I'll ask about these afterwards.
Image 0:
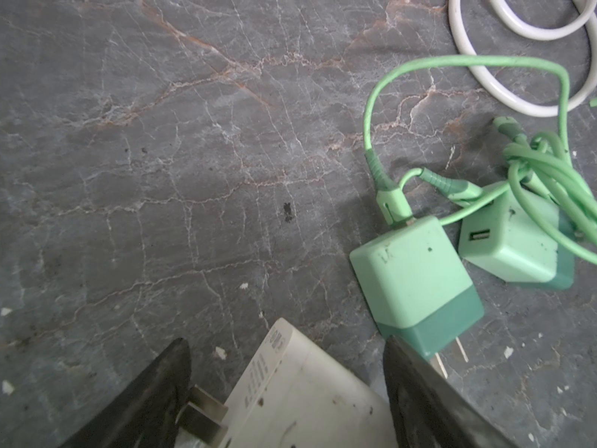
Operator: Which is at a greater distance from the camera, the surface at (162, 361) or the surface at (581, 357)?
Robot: surface at (581, 357)
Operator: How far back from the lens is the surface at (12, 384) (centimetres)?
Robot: 8.7
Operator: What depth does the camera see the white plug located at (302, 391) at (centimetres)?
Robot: 8.6
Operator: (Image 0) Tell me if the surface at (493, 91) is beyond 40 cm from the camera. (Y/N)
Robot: N
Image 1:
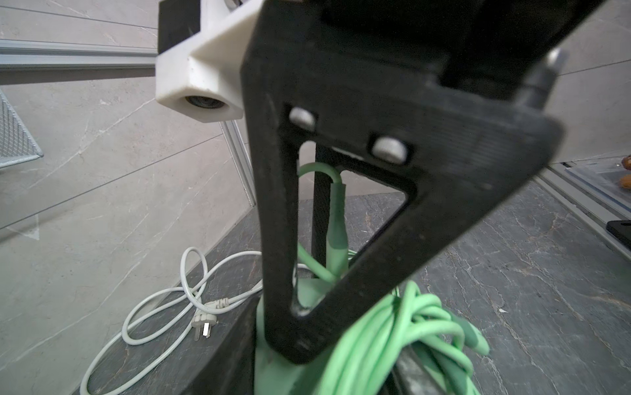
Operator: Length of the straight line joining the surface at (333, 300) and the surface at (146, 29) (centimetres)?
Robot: 66.9
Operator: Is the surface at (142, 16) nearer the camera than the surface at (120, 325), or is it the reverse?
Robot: surface at (120, 325)
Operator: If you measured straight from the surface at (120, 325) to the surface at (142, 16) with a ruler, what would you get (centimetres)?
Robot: 58.5
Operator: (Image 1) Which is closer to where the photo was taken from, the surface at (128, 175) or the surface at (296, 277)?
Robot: surface at (296, 277)
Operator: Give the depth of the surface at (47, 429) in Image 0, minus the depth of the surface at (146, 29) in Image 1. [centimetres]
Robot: -39.7
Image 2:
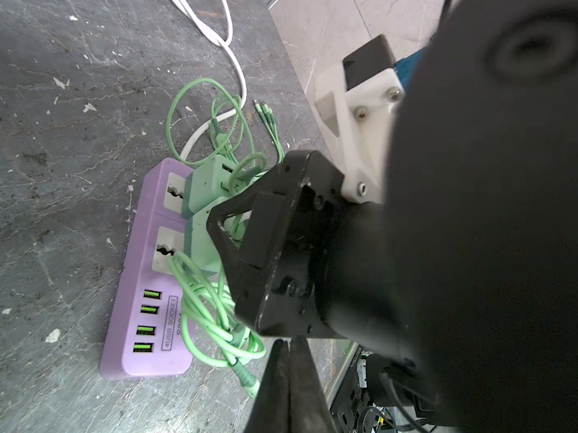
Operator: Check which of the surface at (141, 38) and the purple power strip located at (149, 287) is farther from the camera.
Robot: surface at (141, 38)
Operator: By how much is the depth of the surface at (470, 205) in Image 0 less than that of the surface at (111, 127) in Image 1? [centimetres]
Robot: 27.6
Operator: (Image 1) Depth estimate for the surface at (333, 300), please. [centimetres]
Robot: 6.0
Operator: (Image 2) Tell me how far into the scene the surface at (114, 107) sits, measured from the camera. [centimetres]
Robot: 25.0
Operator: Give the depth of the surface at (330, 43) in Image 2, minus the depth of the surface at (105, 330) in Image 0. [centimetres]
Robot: 55.9
